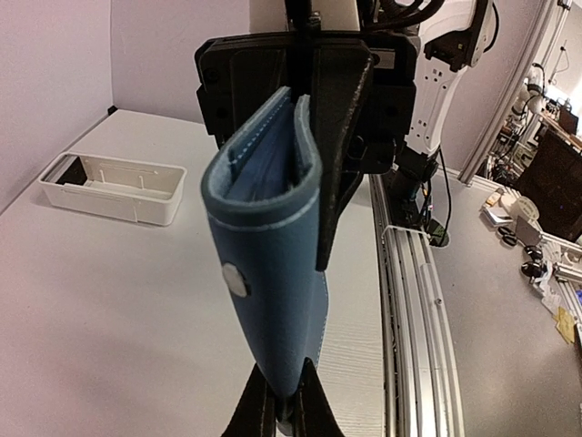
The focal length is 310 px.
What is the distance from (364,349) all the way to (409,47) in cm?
39.2

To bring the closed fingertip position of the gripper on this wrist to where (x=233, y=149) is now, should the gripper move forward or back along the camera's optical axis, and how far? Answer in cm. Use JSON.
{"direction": "back", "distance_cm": 3.6}

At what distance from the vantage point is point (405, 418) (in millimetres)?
322

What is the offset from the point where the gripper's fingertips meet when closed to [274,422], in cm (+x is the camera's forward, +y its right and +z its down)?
(-2.5, -0.2, 0.2)

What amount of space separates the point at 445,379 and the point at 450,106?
0.636 m

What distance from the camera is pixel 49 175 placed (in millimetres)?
453

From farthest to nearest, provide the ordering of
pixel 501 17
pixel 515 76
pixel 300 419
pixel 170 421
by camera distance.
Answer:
pixel 515 76 > pixel 501 17 > pixel 170 421 > pixel 300 419

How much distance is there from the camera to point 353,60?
0.104 m

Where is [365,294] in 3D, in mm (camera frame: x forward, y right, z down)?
(473, 131, 130)

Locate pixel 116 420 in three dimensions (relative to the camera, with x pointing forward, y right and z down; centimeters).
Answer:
(26.5, -18.9, 23.6)

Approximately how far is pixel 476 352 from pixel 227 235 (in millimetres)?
527

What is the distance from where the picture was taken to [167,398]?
0.991 feet

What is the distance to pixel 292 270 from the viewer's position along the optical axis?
0.167ft

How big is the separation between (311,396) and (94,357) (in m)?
0.368

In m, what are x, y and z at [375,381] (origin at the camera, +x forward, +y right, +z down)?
(0.364, 0.124, 0.226)

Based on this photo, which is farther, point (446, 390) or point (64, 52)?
point (64, 52)

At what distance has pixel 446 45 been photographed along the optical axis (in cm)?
36.7

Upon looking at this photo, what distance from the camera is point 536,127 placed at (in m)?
3.180

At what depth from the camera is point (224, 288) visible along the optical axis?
435 mm

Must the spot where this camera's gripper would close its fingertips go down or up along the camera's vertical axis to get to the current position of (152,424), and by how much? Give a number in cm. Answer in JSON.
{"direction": "down", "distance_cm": 18.6}

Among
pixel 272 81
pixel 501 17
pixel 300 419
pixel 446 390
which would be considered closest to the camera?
pixel 300 419

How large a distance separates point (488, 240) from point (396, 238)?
0.273 metres

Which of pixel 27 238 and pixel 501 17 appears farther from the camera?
pixel 501 17

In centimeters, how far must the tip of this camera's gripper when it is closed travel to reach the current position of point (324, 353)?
32.8

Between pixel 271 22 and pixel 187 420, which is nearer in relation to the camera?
pixel 271 22

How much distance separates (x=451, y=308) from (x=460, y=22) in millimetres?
439

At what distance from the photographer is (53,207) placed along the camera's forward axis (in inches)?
18.55
